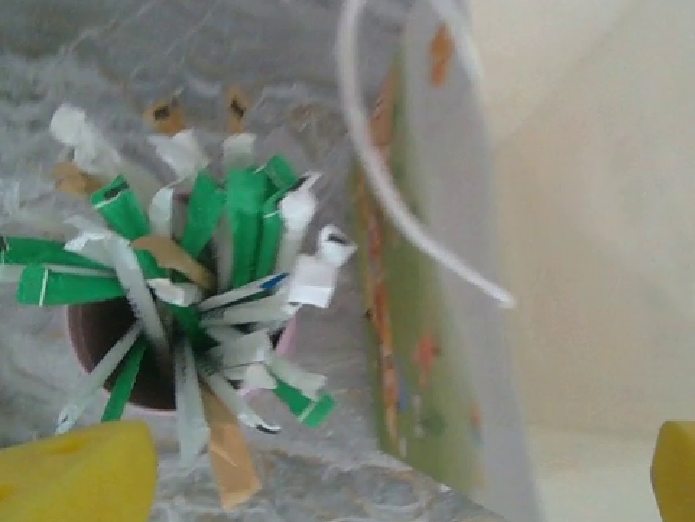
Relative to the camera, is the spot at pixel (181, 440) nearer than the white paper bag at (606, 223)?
Yes

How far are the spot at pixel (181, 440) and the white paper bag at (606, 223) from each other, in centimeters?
22.2

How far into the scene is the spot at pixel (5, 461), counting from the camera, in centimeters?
8.0

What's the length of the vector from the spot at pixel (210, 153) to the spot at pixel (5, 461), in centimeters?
39.0

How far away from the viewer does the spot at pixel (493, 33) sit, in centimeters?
26.6

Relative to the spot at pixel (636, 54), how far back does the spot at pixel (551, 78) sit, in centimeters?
6.4

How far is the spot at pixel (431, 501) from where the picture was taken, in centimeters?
41.1

